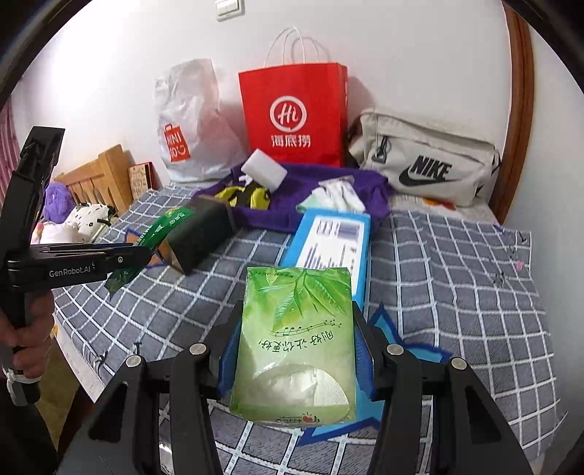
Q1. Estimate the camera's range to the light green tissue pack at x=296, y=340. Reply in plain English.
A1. Approximately 8.7 cm.

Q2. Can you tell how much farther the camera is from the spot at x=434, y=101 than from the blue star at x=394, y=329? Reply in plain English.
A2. The spot at x=434, y=101 is farther by 17.7 cm.

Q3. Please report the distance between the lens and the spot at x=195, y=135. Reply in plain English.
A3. 43.1 cm, roughly.

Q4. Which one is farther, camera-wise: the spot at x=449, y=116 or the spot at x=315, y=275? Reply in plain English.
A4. Probably the spot at x=449, y=116.

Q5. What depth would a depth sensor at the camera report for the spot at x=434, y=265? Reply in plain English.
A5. 27.8 cm.

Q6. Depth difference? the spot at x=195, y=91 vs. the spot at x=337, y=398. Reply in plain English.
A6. By about 30.3 cm.

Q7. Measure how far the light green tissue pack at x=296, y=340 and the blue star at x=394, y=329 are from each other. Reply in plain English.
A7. My estimate is 18.0 cm.

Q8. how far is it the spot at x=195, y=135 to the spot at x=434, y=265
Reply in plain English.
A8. Roughly 53.5 cm in a straight line.

